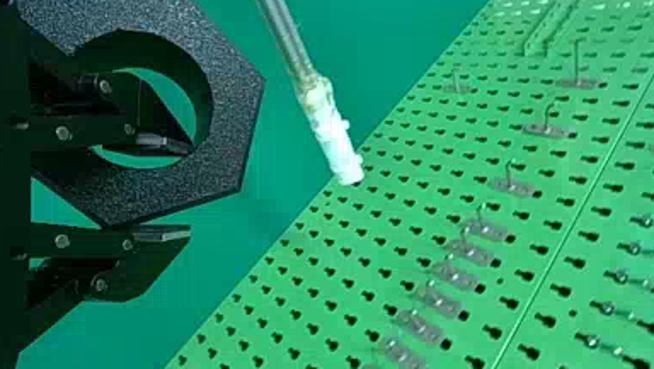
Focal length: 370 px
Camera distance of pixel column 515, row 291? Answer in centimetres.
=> 52.4
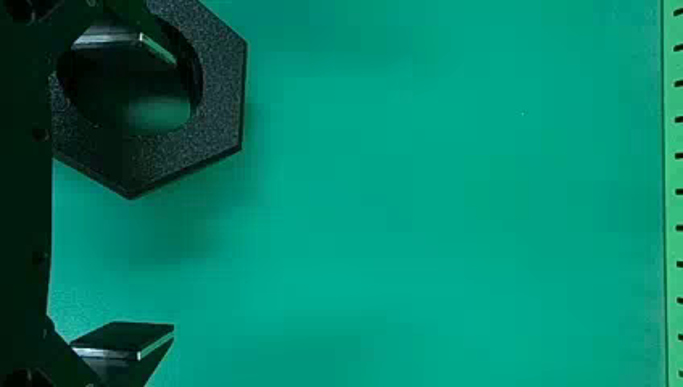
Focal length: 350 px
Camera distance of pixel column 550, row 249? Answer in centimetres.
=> 45.2
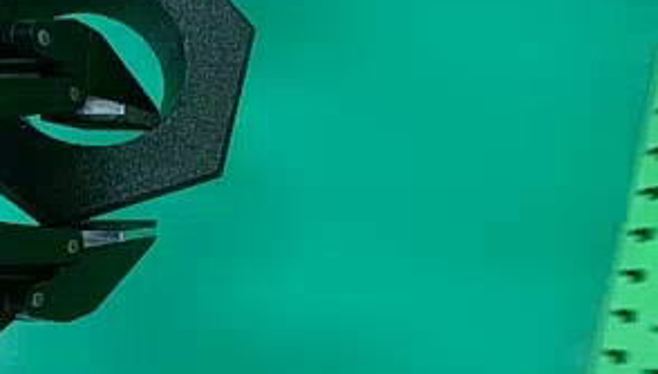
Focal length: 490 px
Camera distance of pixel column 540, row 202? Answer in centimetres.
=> 55.0
